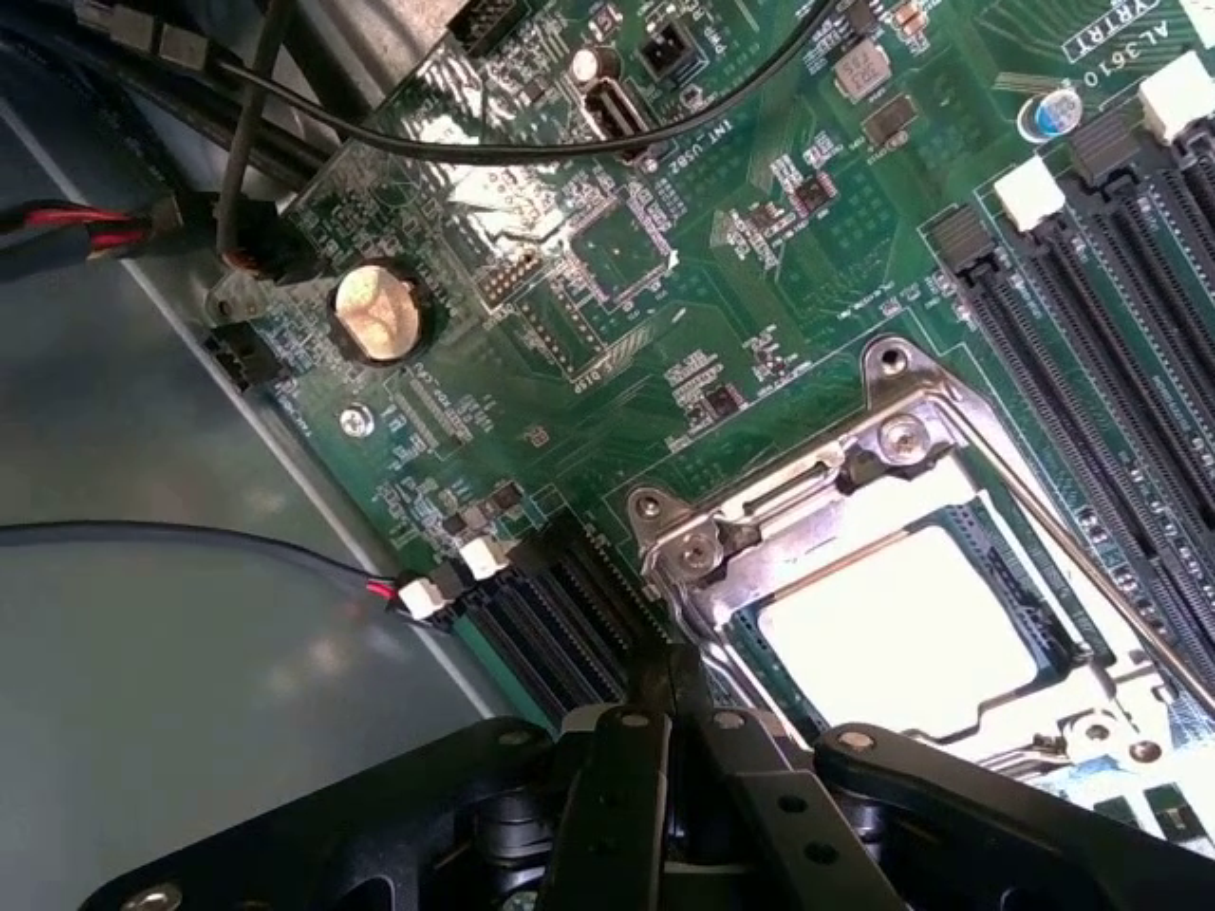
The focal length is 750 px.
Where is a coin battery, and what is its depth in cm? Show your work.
Pixel: (374, 310)
Opposite edges: (351, 269), (411, 350)
Span in the image = √((411 - 351)² + (350 - 269)²) = 101 px
Physical span ≈ 2.1 cm
Depth = focal length · physical span / span in the image = 750 · 2.1 / 101 = 15.6 cm
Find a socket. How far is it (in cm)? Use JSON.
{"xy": [893, 441], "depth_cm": 13.6}
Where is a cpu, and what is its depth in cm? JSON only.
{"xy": [908, 625], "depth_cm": 14.6}
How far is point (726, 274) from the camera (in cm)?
14.0
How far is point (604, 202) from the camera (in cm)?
14.2
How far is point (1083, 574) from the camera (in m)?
0.138
